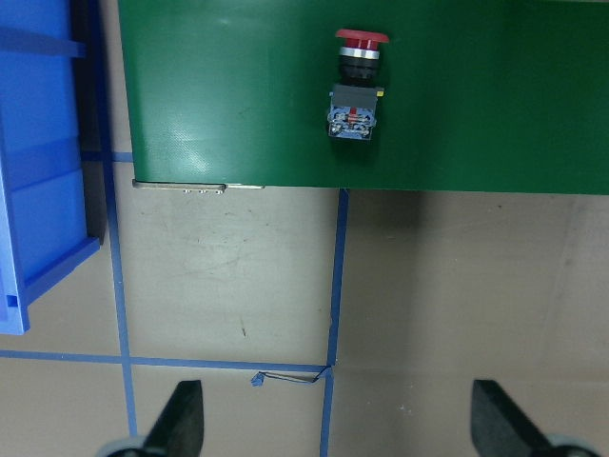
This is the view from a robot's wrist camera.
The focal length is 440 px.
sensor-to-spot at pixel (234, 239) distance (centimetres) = 46.9
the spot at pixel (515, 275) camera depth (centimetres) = 48.0
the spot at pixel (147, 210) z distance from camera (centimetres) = 46.0
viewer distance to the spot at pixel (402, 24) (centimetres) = 33.9
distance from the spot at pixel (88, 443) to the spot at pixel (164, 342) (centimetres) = 18.5
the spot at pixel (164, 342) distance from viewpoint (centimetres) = 50.9
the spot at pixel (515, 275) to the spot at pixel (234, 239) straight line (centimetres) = 30.7
